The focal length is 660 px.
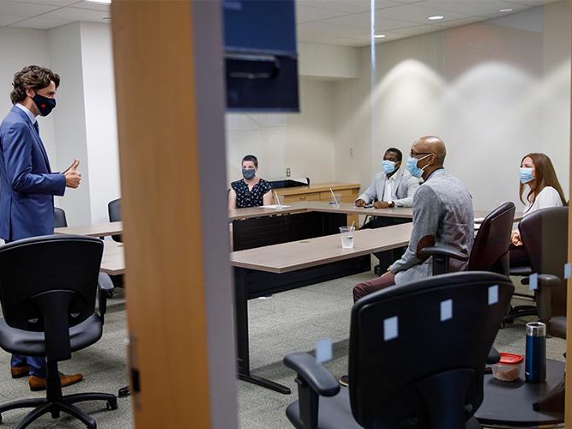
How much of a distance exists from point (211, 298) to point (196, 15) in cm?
44

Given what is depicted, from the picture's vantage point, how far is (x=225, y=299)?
1.07 meters

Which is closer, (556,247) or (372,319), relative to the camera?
(372,319)

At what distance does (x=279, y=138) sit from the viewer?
155cm

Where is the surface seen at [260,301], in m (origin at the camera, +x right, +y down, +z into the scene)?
(-0.19, 0.65, 4.90)

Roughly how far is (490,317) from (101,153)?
539 centimetres

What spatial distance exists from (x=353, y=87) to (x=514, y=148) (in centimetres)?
85

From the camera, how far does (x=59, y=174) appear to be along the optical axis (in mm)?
3415

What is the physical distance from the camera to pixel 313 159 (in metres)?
2.08

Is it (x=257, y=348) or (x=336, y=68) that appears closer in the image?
(x=336, y=68)

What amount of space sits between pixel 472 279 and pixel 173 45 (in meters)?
0.96

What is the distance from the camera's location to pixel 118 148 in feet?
3.89

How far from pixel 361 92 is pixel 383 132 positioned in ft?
0.66

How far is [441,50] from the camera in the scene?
2825 millimetres

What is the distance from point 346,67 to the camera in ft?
7.97

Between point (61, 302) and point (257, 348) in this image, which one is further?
point (257, 348)

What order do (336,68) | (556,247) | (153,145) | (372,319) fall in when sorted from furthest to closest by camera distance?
1. (556,247)
2. (336,68)
3. (372,319)
4. (153,145)

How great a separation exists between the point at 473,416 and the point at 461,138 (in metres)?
1.43

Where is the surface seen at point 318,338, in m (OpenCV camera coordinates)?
(0.10, 0.36, 1.93)

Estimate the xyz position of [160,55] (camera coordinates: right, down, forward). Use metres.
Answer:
(-0.20, -0.25, 1.04)

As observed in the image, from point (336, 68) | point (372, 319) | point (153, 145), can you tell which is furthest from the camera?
point (336, 68)

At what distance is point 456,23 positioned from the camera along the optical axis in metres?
2.85

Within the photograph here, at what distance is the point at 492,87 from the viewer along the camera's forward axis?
284 cm
